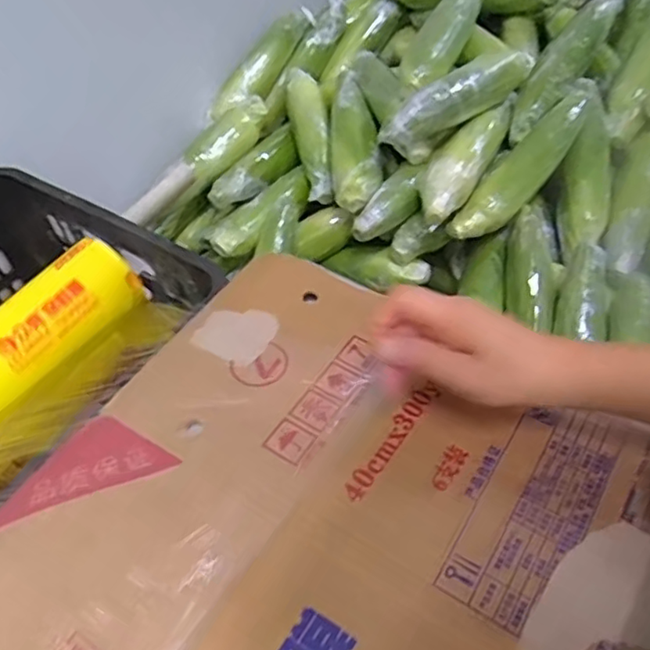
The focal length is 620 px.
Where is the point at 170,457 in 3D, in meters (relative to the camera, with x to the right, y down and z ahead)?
(-0.106, 0.091, 0.415)

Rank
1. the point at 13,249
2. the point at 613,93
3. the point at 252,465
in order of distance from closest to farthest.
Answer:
the point at 252,465, the point at 13,249, the point at 613,93

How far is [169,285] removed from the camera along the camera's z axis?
632mm

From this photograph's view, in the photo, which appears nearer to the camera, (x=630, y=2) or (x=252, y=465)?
(x=252, y=465)

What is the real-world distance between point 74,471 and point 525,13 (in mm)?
894

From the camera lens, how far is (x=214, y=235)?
0.842 metres

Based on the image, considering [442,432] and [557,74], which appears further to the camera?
[557,74]

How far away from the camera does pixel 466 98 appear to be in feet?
2.480

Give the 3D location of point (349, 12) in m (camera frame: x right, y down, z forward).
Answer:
(0.036, -0.476, 0.984)

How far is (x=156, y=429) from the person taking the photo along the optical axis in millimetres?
432

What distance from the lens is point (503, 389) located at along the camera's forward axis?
379mm

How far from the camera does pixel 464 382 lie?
1.270ft

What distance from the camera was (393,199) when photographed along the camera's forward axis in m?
0.761

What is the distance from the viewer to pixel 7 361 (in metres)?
0.545

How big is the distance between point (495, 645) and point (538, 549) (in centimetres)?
6.6

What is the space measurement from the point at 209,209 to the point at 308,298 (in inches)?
18.40

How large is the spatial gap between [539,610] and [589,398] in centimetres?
12.8

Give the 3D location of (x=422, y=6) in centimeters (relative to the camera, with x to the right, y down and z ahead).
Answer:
(14.3, -46.6, 94.7)

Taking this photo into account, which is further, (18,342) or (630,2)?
(630,2)

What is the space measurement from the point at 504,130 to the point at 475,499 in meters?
0.585

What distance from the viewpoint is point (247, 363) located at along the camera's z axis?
0.468 metres

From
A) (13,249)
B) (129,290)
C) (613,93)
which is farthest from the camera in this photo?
(613,93)

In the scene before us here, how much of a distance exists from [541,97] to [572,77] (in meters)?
0.047
